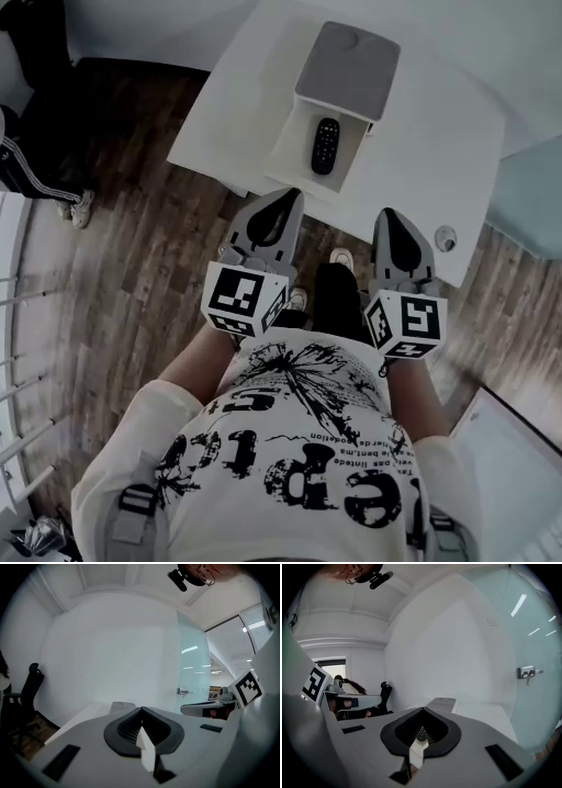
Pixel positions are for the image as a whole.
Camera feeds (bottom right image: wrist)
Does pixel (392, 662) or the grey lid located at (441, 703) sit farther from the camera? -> pixel (392, 662)
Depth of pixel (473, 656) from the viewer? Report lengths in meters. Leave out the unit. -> 0.469
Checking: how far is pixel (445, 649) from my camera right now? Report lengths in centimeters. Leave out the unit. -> 62.0
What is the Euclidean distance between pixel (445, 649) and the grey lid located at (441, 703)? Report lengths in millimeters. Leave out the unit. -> 505
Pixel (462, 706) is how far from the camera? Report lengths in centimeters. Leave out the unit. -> 48.6
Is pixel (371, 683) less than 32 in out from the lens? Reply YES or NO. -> NO
